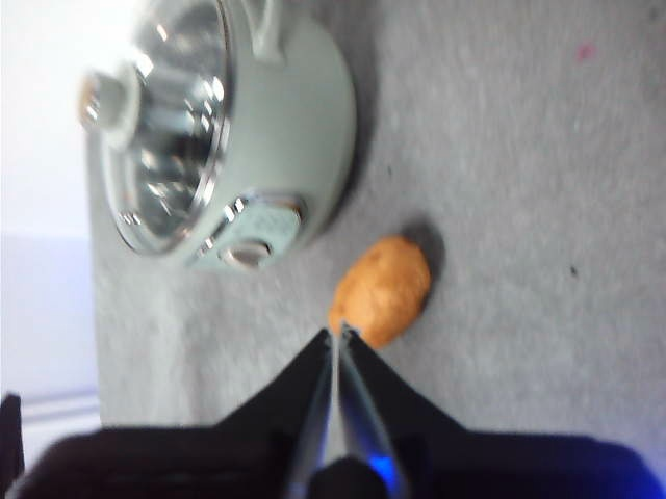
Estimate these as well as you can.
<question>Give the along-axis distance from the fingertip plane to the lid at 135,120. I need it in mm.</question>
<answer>About 253mm</answer>
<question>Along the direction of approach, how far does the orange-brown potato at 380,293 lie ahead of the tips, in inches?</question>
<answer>About 7.0in</answer>
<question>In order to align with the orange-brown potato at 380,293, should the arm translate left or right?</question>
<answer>Right</answer>
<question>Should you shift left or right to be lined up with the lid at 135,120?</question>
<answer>Left</answer>
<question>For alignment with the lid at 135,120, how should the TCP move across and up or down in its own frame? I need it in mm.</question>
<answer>Left 155mm, up 34mm</answer>
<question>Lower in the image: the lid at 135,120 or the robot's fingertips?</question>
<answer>The robot's fingertips</answer>
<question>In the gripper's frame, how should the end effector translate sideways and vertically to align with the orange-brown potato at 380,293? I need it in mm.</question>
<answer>Right 28mm, down 76mm</answer>
